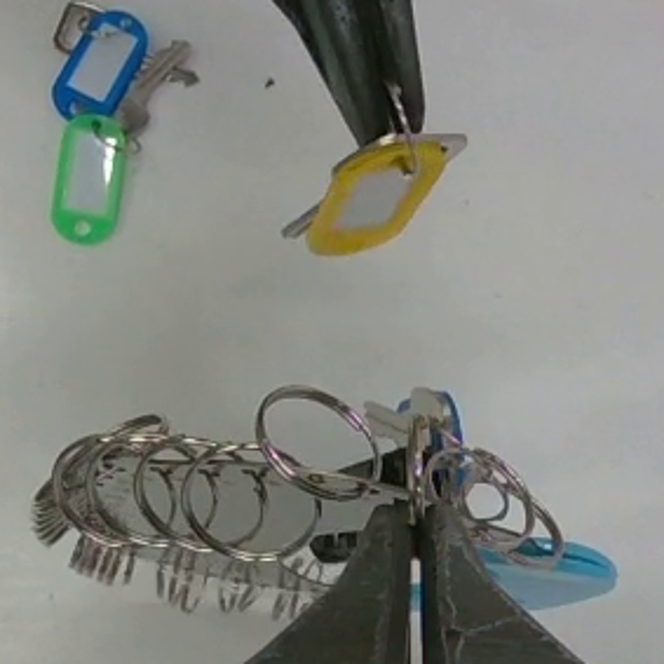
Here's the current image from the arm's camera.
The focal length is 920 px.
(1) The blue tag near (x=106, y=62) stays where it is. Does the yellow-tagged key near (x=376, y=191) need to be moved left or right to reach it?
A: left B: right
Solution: A
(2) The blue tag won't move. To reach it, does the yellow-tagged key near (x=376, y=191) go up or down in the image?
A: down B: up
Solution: B
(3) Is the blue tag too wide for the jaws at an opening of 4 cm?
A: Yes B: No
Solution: B
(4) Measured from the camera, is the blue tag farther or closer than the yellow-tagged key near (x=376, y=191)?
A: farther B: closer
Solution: A
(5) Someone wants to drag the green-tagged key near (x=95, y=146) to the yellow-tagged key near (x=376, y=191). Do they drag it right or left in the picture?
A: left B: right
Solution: B
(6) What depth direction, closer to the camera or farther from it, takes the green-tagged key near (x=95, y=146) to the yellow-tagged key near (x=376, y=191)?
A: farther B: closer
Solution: B
